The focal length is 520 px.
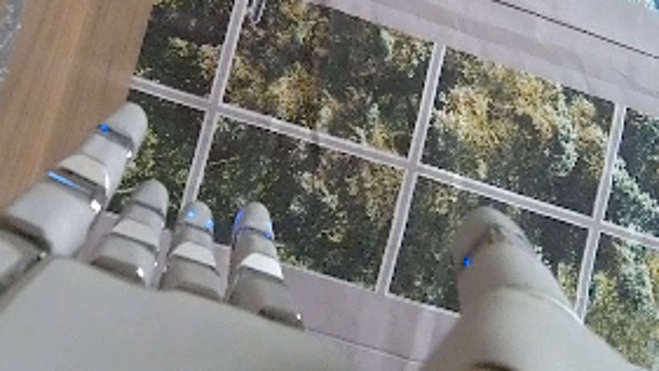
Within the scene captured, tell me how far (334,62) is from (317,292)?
0.676 feet

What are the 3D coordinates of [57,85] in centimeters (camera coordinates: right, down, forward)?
(-16.0, -5.4, 28.8)

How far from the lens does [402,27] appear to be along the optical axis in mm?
520

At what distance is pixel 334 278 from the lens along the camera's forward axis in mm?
506

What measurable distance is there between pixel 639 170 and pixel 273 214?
37.6 cm

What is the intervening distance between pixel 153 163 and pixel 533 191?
374mm

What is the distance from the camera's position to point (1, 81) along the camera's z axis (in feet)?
0.725

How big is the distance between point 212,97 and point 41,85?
0.228 m

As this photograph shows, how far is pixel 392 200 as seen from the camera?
51.6 cm

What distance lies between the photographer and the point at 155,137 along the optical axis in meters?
0.479

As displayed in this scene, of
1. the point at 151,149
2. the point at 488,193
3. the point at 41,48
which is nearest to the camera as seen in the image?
the point at 41,48

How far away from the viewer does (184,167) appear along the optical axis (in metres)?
0.483

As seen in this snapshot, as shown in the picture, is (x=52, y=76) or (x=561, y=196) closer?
(x=52, y=76)

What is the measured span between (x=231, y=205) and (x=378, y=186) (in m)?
0.144

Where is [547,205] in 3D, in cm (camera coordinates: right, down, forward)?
(21.4, 1.7, 54.6)

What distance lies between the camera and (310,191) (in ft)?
1.649

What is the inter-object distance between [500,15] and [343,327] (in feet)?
1.072

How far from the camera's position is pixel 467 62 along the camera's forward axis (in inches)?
20.95

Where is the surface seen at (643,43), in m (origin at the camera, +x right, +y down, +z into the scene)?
(0.321, -0.137, 0.570)

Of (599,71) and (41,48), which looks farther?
(599,71)

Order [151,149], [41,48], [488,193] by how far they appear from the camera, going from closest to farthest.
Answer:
[41,48]
[151,149]
[488,193]

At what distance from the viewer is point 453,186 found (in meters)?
0.527

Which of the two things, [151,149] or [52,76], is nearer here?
[52,76]
